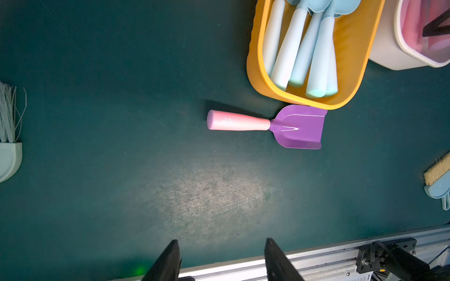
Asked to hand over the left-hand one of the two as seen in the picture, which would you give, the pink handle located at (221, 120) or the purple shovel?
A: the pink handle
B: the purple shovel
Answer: A: the pink handle
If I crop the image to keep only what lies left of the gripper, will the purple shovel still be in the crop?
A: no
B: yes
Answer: A: no
